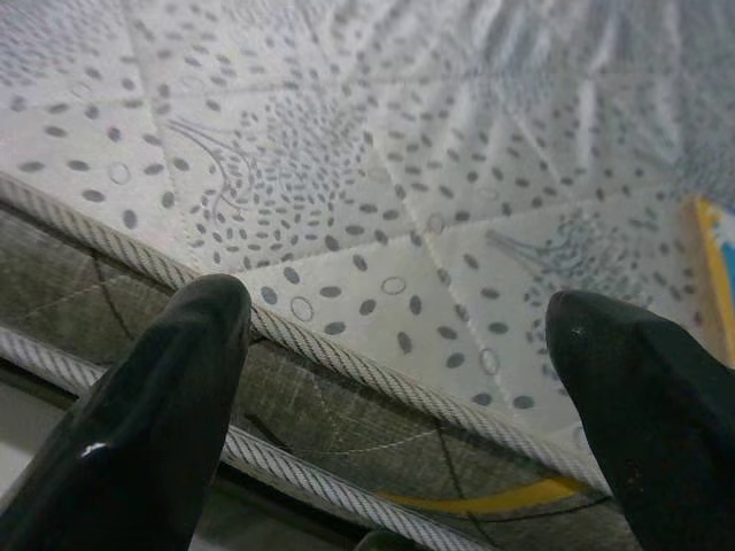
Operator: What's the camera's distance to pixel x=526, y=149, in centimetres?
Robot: Around 27.6 cm.
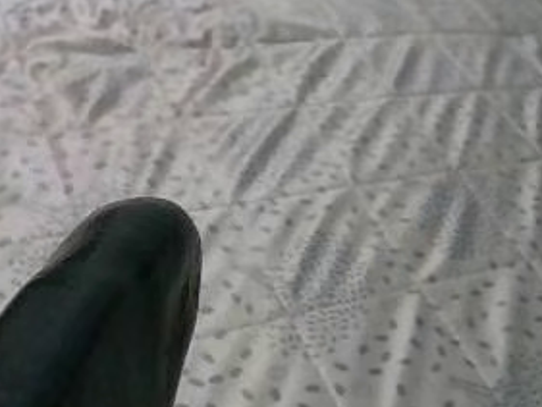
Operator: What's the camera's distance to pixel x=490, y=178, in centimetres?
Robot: Around 63.4 cm.
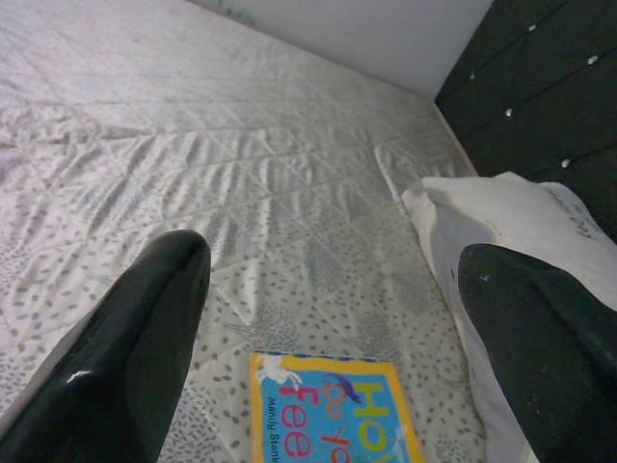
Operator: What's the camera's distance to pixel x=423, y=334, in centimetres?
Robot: Around 57.6 cm.
